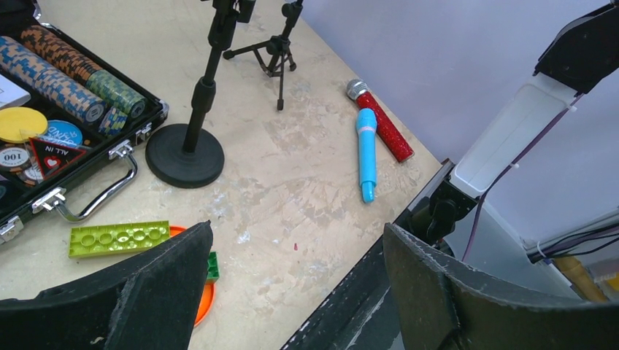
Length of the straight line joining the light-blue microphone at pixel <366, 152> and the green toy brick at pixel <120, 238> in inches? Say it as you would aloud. Eighteen inches
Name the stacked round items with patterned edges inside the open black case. Poker chips
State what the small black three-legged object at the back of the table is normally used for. Holding up a camera or phone
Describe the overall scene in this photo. A pale, speckled tabletop holds an open black case of poker chips, a black stand with a round base, a small black tripod, and two microphones, one red and one light blue. A yellow-green studded toy block and an orange round object lie near the front, partly hidden by the dark gripper fingers. A white and black jointed device with a cable stands at the right edge of the table.
